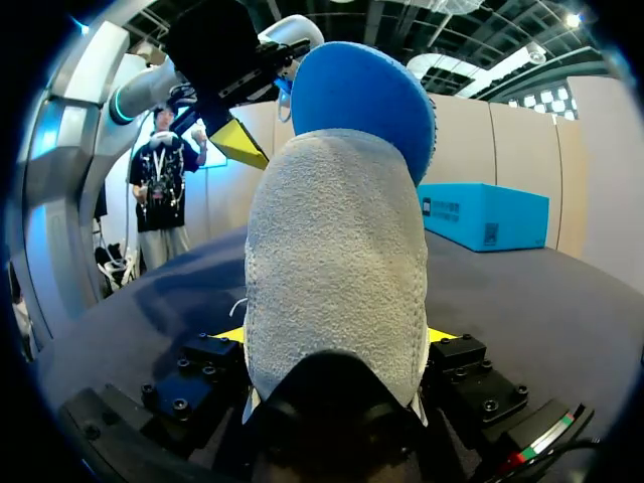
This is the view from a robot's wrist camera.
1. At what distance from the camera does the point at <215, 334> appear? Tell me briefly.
The camera sees the point at <215, 334> at a depth of 15.0 centimeters.
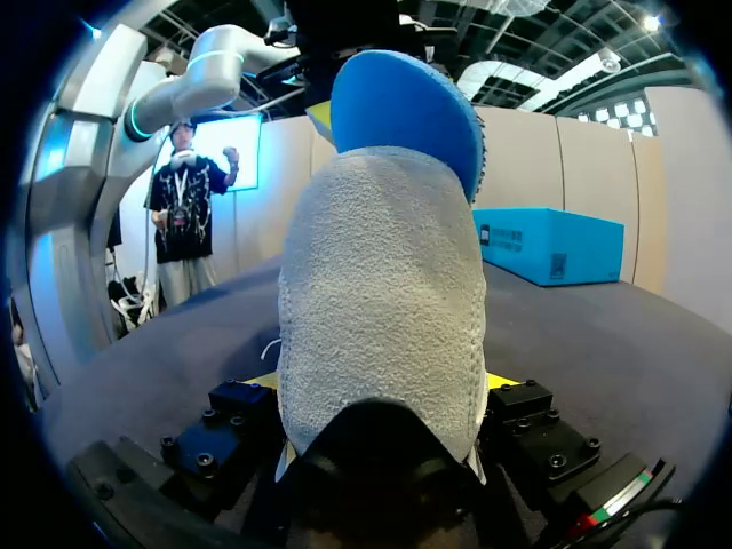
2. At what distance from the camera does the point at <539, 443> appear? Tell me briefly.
The camera sees the point at <539, 443> at a depth of 4.7 centimeters.
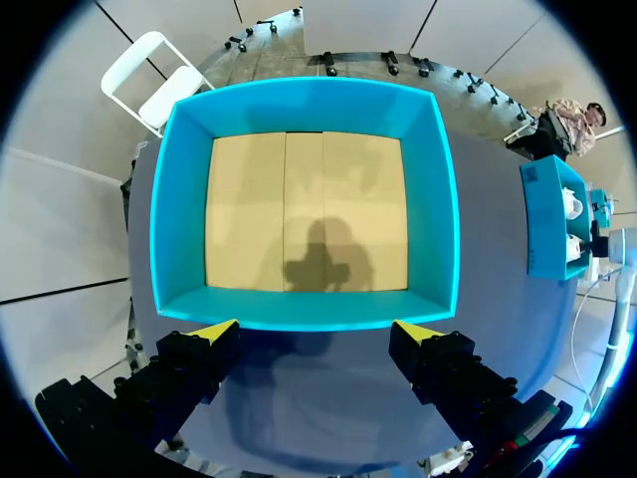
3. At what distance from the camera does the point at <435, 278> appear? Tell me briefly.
The camera sees the point at <435, 278> at a depth of 24.9 centimeters.
